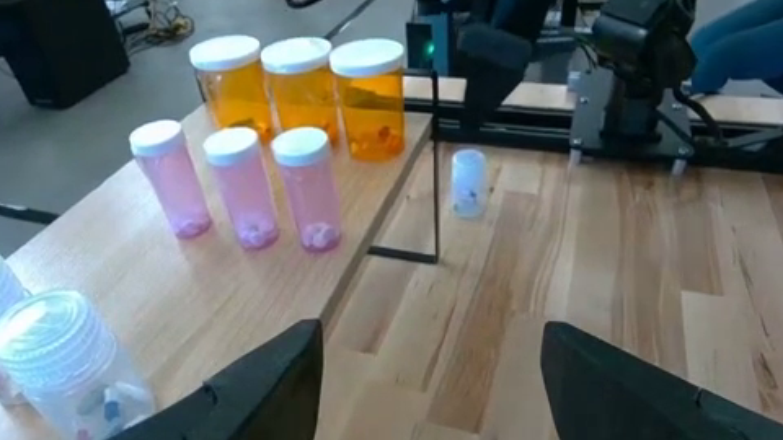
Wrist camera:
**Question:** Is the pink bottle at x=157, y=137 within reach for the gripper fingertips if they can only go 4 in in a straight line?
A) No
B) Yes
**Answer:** A

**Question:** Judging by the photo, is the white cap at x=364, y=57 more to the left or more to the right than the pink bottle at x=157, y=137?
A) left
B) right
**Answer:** B

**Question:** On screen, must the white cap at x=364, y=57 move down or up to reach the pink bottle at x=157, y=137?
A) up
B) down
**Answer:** B

